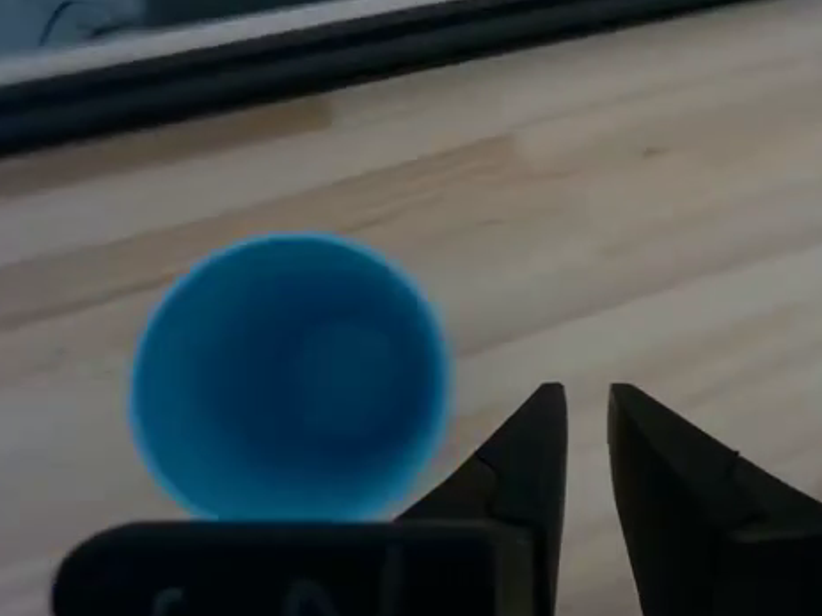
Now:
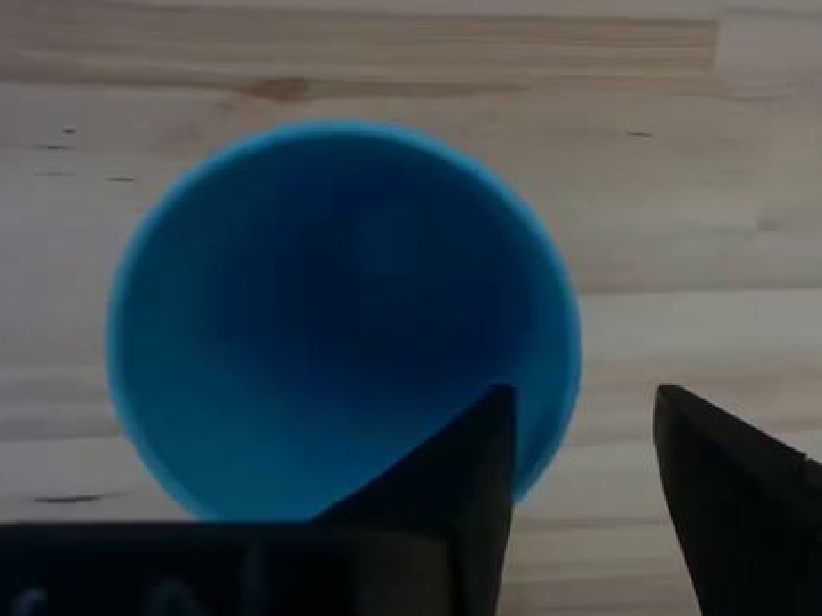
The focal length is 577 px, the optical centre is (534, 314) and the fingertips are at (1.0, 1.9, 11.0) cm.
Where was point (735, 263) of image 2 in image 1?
[591, 288]
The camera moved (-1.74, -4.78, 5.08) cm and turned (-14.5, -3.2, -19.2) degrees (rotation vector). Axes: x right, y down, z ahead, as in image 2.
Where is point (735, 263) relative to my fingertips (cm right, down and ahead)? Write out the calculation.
Match in image 1: (591, 288)
Lens distortion: small
Without the rotation = (591, 288) rotated by (14.5, 3.2, 19.2) degrees = (657, 166)
Shift in y = 166 − 263 = -97 px
Pixels from centre = 166 − 314 = -148 px
Depth = (focal length × move down − pixels from centre × move ahead) / shift = (577 × (-4.78) − (-148) × 5.08) / (-97) = (-2758.06 − (-751.84)) / (-97) = -2006.22 / (-97) = 20.7 cm
Right of the camera = (x − centre x) × depth / focal length = (735 − 534) × 20.7 / 577 = 7.2 cm
Down from the camera = (y − centre y) × depth / focal length = (263 − 314) × 20.7 / 577 = -1.8 cm
Offset = (right, down, depth) − fingertips = (7.2, -1.8, 20.7) − (1.0, 1.9, 11.0) = (6.2, -3.7, 9.7) cm
Would closing now pinch that exact spot? no
